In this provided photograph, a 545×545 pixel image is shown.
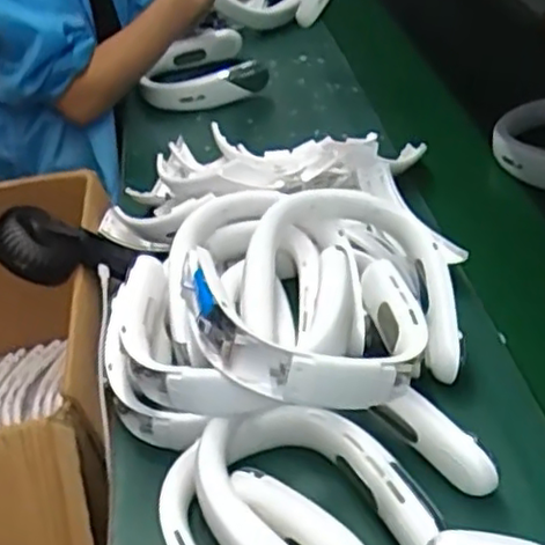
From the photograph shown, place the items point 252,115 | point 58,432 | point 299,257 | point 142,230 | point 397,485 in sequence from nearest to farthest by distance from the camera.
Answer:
point 397,485
point 58,432
point 299,257
point 142,230
point 252,115

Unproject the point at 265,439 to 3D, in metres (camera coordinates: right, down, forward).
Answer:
(-0.006, 0.147, 0.668)

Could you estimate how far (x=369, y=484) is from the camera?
1.963 ft

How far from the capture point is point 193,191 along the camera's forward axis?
2.807 feet

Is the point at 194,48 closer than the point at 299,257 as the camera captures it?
No

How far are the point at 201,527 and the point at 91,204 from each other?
1.539 ft

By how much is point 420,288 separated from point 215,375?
0.266 m

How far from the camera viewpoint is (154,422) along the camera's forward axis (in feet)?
2.233

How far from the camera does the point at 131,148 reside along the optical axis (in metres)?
1.171

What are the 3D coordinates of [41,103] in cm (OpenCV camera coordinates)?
(-32.8, -24.0, 107.5)

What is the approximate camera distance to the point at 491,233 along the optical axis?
96.7 centimetres

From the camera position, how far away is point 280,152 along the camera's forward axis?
0.928 meters

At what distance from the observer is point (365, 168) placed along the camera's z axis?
0.925 metres

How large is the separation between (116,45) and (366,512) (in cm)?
89.9

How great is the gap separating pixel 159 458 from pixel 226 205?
0.906 ft

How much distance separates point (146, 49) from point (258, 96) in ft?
0.654

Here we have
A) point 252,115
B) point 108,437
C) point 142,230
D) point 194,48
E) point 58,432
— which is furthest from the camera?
point 194,48

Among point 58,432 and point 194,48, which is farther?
point 194,48

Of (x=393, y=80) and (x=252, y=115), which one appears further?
(x=393, y=80)

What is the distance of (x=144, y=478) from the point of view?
672 mm

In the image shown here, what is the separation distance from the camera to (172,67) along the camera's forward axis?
1.290 meters

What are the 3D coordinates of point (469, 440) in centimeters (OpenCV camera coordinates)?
(16.1, 13.7, 60.9)

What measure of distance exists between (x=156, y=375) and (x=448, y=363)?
0.902 ft
